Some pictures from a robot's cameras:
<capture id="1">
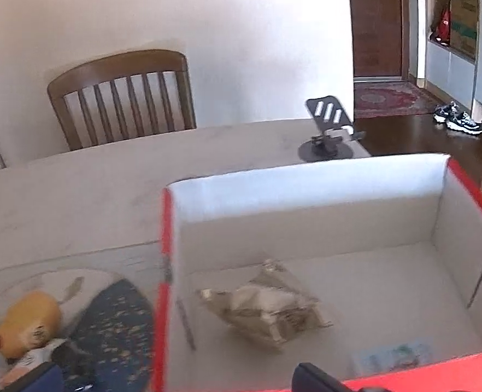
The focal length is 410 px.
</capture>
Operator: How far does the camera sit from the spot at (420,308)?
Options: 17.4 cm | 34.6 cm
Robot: 34.6 cm
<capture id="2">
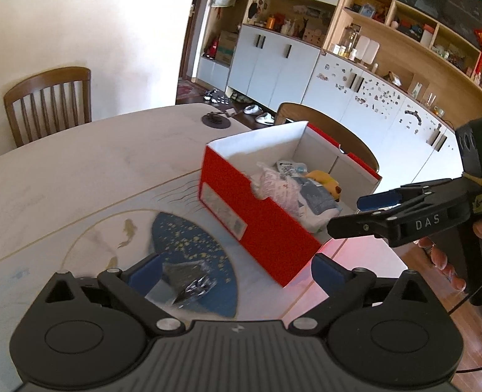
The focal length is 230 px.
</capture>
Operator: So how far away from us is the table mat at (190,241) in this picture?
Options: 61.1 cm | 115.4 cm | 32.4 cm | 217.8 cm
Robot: 32.4 cm
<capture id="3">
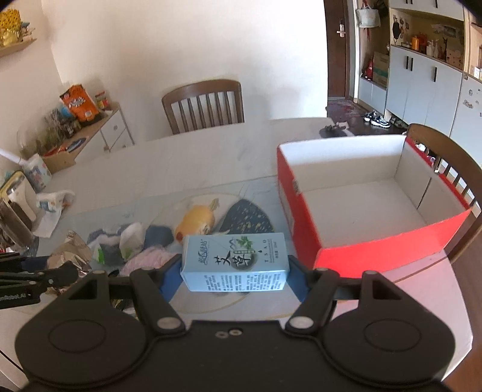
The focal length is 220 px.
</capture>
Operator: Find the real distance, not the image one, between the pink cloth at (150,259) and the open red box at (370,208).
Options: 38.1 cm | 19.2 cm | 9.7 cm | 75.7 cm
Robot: 38.1 cm
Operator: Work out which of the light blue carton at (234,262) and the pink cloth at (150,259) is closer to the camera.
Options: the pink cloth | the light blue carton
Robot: the light blue carton
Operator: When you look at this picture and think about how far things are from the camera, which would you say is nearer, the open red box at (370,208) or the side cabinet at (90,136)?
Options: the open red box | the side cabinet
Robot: the open red box
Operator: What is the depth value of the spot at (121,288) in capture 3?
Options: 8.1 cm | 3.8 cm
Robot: 8.1 cm
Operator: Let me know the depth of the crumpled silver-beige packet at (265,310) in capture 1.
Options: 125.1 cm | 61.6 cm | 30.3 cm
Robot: 30.3 cm
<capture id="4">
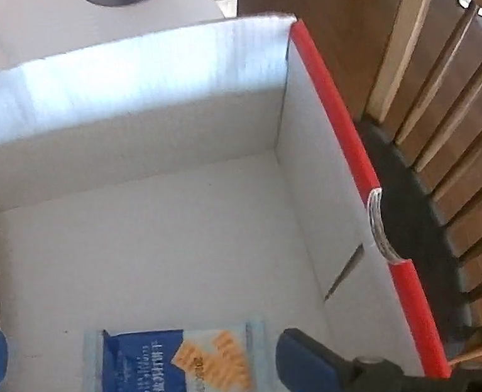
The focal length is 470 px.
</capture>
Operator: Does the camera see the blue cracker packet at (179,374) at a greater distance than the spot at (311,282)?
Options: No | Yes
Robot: No
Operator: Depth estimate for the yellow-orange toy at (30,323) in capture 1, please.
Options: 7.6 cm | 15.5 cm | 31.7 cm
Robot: 31.7 cm
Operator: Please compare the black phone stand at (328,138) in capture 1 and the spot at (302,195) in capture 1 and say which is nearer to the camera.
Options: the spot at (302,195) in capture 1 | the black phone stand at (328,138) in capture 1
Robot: the spot at (302,195) in capture 1
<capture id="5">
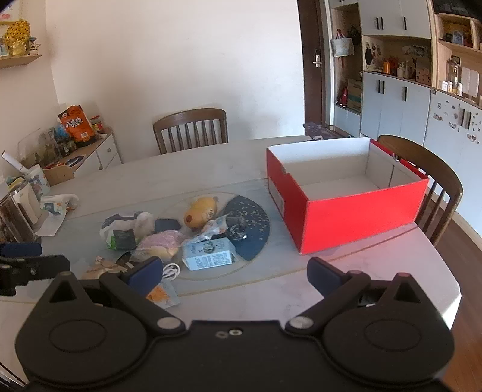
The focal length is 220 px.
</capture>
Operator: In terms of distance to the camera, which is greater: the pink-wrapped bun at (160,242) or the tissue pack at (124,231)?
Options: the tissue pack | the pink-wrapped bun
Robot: the tissue pack
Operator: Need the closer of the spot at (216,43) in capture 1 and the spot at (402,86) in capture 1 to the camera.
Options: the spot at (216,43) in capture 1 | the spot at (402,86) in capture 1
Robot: the spot at (216,43) in capture 1
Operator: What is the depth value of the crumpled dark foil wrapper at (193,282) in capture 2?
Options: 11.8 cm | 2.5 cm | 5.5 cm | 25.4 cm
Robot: 25.4 cm
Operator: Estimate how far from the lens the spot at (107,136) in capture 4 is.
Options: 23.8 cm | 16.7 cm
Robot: 23.8 cm
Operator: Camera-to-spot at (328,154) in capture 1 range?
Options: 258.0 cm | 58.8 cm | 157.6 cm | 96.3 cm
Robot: 58.8 cm
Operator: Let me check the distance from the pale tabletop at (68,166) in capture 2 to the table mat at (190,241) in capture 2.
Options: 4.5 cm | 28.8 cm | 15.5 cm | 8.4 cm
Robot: 28.8 cm
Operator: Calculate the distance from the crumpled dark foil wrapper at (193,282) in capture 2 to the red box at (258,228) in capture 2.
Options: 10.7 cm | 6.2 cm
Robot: 10.7 cm
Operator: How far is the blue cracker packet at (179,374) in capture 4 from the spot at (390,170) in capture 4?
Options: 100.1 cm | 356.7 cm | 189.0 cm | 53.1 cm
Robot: 53.1 cm
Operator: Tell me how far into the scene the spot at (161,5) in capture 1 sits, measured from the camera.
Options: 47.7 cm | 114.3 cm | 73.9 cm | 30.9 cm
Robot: 114.3 cm
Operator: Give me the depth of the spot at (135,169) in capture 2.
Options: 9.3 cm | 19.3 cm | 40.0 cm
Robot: 40.0 cm
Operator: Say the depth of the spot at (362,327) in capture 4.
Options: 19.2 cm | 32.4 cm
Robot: 19.2 cm
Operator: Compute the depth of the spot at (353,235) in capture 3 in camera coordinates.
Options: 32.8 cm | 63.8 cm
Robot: 32.8 cm
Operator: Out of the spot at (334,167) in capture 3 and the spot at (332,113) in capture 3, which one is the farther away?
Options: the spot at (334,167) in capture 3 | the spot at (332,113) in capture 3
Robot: the spot at (332,113) in capture 3
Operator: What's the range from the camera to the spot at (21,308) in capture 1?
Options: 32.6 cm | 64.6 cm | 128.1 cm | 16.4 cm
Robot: 32.6 cm
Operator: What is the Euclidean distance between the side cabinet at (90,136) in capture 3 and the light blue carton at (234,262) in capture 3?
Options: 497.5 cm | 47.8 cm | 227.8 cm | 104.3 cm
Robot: 104.3 cm
